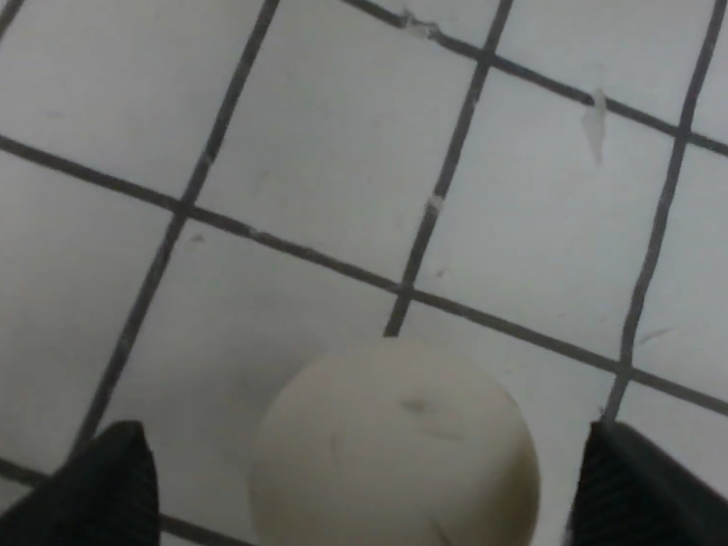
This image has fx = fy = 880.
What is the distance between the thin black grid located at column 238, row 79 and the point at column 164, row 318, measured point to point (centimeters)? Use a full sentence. Taking depth into account, the thin black grid located at column 238, row 79 and the point at column 164, row 318 are 4.8cm apart.
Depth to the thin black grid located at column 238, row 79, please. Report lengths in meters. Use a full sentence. From the lens, the thin black grid located at column 238, row 79 is about 0.166m away.
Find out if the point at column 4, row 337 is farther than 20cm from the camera no
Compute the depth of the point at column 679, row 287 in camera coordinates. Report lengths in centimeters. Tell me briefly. The depth of the point at column 679, row 287 is 17.0cm.
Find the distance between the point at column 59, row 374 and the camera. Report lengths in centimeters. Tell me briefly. The depth of the point at column 59, row 374 is 14.8cm.
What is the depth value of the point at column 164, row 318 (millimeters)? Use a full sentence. The point at column 164, row 318 is at a depth of 153mm.
